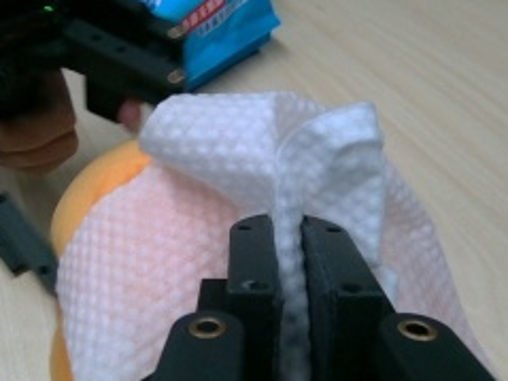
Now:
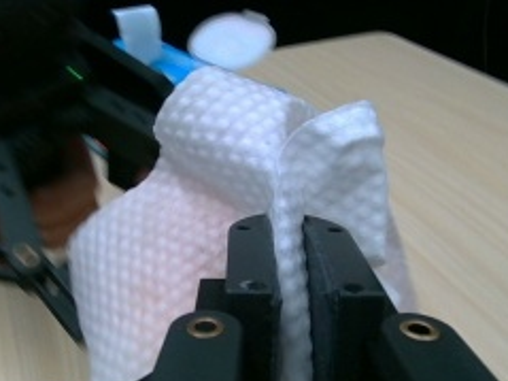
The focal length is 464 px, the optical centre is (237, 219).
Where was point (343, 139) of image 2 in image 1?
moved
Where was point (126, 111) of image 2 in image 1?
moved
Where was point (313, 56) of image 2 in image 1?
out of view
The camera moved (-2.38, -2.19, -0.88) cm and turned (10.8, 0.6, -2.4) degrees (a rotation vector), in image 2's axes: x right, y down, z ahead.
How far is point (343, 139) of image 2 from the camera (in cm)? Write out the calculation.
Same point in image 1: it moved, so can't triangulate
Estimated depth ≈ 10.0 cm
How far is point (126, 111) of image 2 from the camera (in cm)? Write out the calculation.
Same point in image 1: it moved, so can't triangulate
Estimated depth ≈ 17.1 cm
